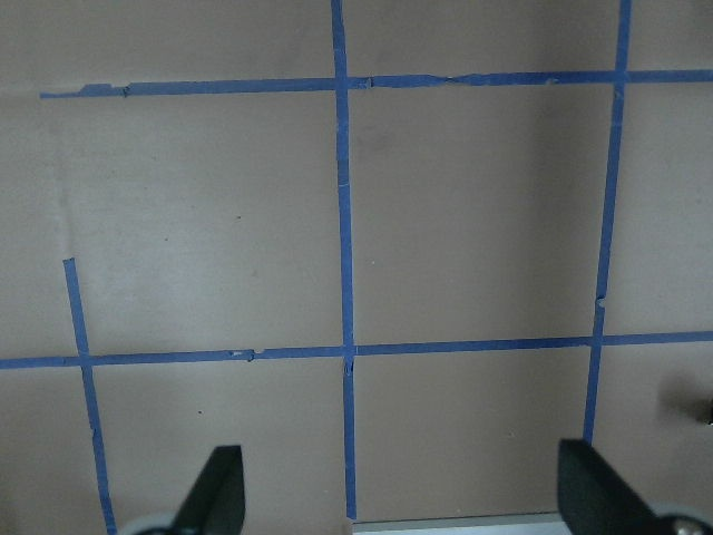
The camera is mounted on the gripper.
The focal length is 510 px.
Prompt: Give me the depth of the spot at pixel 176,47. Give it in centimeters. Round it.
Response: ~42 centimeters.

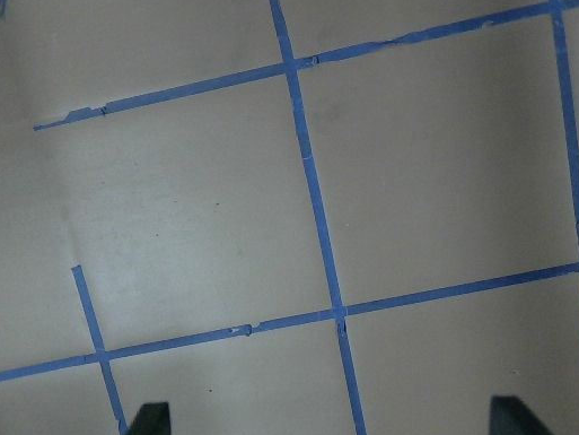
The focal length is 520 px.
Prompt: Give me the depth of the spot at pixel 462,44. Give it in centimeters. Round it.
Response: ~47 centimeters.

